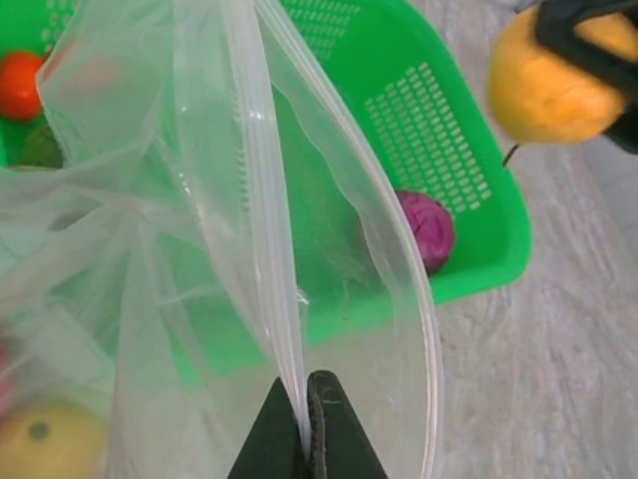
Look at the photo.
<question>How distant is the surface at (39, 18) from the surface at (622, 433)?
[A] 60 centimeters
[B] 183 centimeters
[C] 105 centimeters</question>
<answer>[A]</answer>
<question>If I drew a straight line from the surface at (76, 358) to the surface at (525, 402), how long would it be?
[A] 13 centimeters
[B] 22 centimeters
[C] 39 centimeters</question>
<answer>[C]</answer>
<question>Estimate how far from the lens the surface at (76, 358) is.
[A] 39 centimeters
[B] 26 centimeters</question>
<answer>[B]</answer>
<question>Determine the distance from the surface at (353, 3) to the surface at (456, 178).
[A] 25 centimeters
[B] 16 centimeters
[C] 38 centimeters
[D] 11 centimeters</question>
<answer>[B]</answer>
